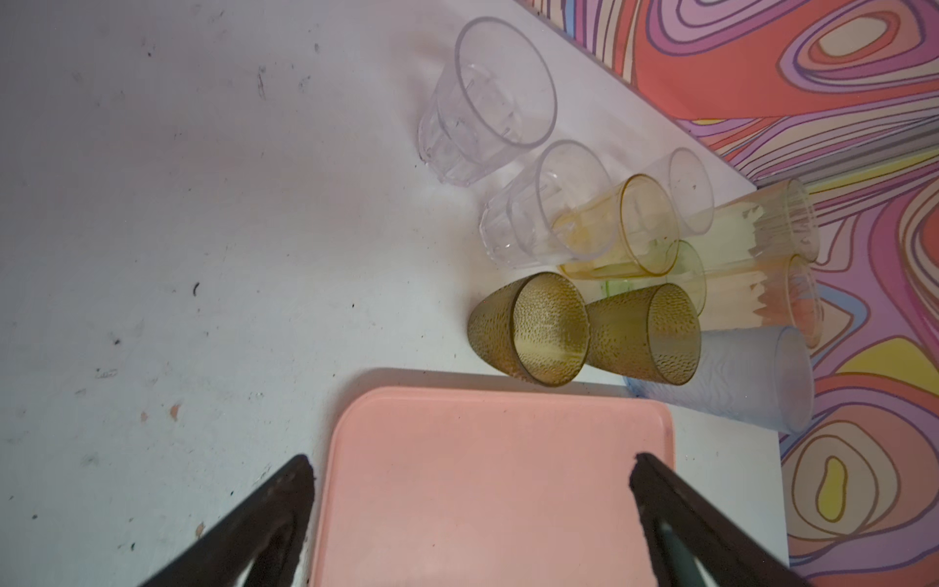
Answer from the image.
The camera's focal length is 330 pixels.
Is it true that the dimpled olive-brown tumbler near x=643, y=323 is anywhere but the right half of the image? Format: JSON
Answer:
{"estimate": "no"}
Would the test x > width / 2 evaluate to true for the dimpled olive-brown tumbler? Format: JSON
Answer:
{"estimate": "yes"}
